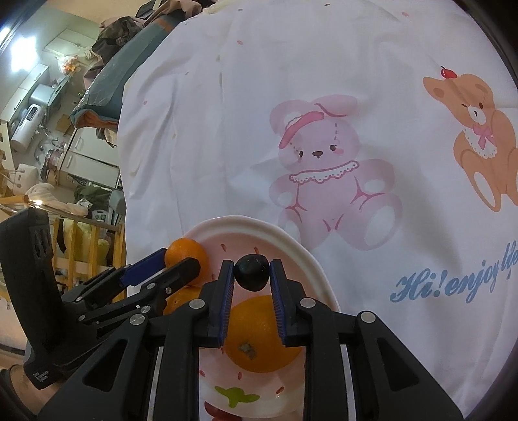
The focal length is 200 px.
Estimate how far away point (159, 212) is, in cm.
25.3
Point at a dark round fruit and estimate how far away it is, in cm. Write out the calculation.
Pixel: (252, 268)
Endpoints: (251, 254), (251, 291)
Apparent size = 291 - 254 = 37 px
Actual size ≈ 2.2 cm
Distance from the camera = focal length * actual size / apparent size = 200 * 2.2 / 37 = 11.9 cm
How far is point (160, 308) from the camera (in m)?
0.11
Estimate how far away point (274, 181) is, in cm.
17.5
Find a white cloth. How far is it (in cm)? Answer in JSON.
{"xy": [251, 85], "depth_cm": 21.1}
